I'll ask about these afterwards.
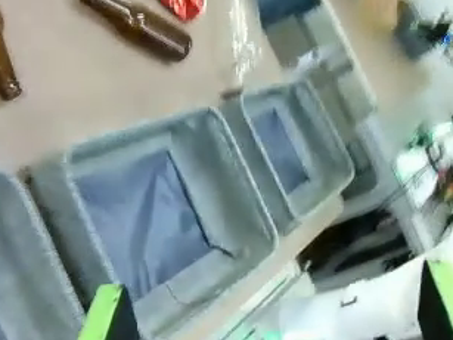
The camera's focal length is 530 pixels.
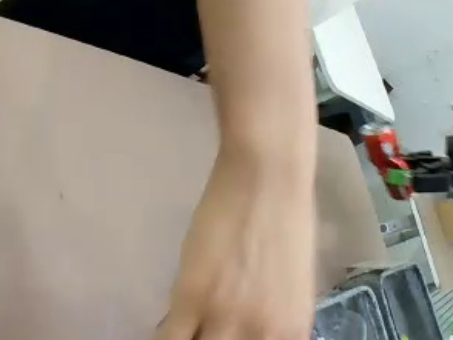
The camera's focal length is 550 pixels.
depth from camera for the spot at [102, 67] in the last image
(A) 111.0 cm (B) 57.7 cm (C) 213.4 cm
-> B
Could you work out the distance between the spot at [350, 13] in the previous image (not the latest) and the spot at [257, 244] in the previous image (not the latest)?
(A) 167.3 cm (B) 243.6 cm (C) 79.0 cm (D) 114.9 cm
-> A
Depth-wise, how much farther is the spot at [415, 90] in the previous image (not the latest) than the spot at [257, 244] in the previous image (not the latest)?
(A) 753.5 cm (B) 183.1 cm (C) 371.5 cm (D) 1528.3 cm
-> B
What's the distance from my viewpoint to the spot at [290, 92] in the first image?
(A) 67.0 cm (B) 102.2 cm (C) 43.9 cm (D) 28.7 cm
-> B
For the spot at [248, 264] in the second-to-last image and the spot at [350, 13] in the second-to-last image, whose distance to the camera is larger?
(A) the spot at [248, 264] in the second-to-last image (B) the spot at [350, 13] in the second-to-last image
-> B
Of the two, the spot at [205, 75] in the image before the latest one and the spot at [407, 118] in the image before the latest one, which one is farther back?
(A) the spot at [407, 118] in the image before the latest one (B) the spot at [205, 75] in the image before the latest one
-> A
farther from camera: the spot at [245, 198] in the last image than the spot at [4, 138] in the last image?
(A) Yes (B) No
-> B
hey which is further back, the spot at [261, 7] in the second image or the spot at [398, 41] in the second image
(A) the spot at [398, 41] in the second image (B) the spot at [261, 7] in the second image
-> A
